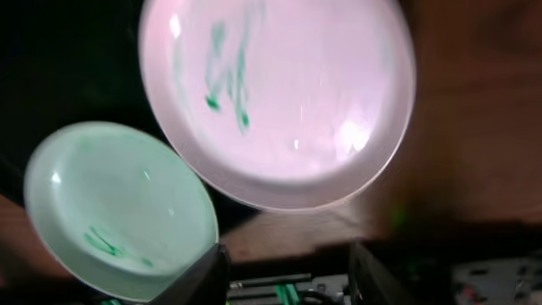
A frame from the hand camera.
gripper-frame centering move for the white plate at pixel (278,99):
0.5 cm left, 2.2 cm up
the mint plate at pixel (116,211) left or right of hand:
left
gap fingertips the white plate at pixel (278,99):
15.0 cm
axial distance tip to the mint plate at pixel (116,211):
16.9 cm
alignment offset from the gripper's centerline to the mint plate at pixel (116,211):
16.9 cm left, 9.5 cm down
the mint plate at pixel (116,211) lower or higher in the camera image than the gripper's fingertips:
higher
